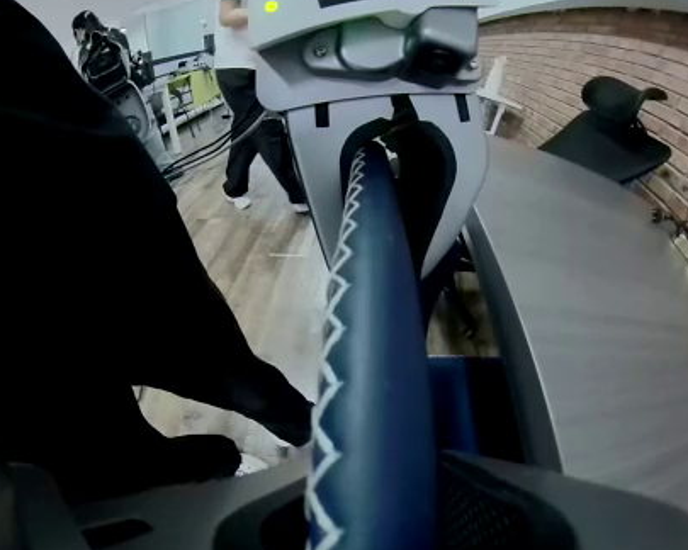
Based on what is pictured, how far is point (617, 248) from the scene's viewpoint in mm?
183

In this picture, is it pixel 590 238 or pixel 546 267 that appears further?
pixel 590 238

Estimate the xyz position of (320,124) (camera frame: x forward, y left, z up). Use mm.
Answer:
(115, 13, 69)

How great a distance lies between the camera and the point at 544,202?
23.0 cm

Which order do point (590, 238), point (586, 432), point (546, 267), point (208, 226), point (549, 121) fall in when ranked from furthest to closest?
point (208, 226) > point (549, 121) > point (590, 238) > point (546, 267) > point (586, 432)

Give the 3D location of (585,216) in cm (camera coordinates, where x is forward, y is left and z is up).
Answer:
(22.4, -27.9, 8.5)

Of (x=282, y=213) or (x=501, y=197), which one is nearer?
(x=501, y=197)

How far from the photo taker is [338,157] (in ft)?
0.392

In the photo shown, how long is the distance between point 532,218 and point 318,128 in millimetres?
206

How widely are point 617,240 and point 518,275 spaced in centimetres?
20.7

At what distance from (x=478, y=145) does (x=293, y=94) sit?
0.092m

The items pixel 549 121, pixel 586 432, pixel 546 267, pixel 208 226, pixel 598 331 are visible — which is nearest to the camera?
pixel 586 432

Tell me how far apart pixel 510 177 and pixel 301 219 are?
1.367 meters

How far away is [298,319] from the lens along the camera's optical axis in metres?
1.032

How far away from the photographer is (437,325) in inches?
38.55

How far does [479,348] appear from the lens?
35.23 inches

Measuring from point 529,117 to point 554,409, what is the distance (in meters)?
1.904

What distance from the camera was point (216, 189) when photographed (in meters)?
1.878

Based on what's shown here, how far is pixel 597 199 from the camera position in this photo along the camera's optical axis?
278 millimetres

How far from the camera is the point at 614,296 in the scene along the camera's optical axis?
5.20 inches

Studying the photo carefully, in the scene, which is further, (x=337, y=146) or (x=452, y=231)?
(x=452, y=231)

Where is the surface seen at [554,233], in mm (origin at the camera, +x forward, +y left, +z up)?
(186, -188, 46)

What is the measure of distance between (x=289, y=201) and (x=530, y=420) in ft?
5.636
